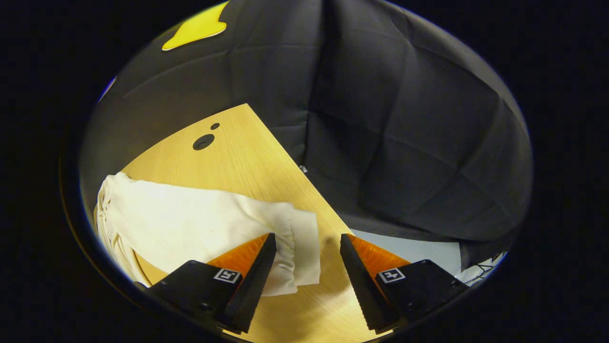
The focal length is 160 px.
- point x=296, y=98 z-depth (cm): 46.1
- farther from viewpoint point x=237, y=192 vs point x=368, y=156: point x=368, y=156
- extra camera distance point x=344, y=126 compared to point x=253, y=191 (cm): 25.7
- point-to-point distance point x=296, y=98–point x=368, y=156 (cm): 32.2
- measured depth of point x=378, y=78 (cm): 26.3
